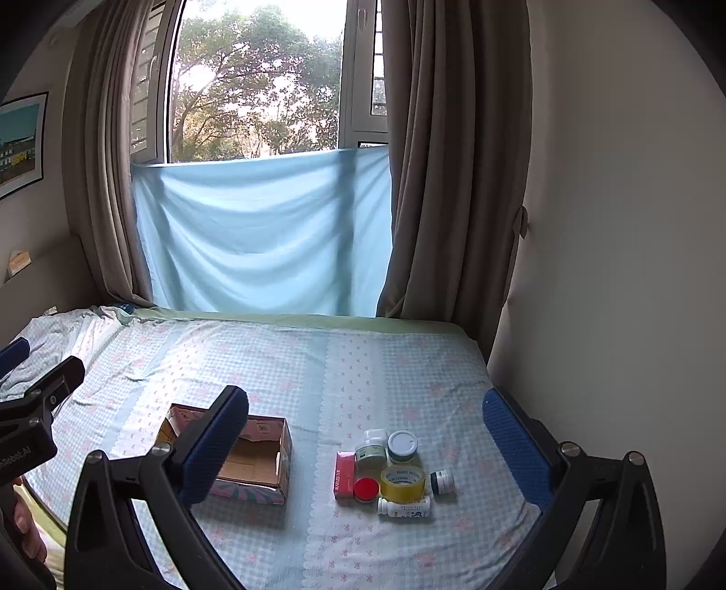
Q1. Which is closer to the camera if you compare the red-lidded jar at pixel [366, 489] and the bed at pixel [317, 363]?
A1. The red-lidded jar

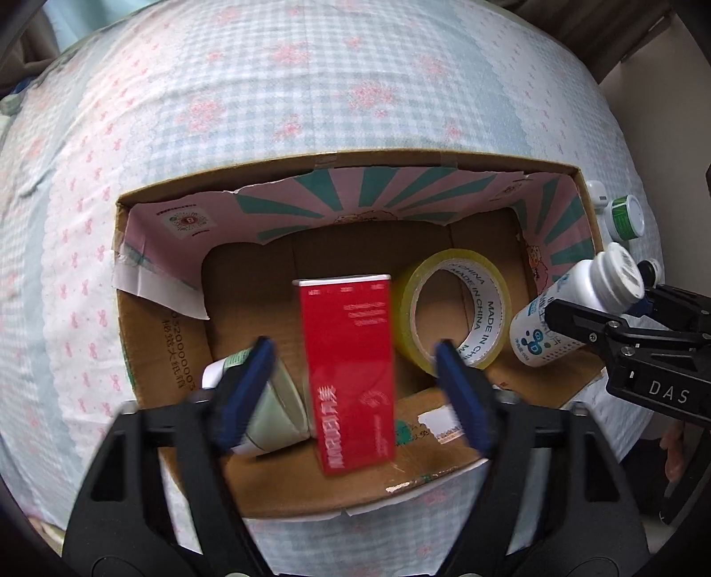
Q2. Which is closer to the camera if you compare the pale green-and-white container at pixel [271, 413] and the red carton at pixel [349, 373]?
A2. The red carton

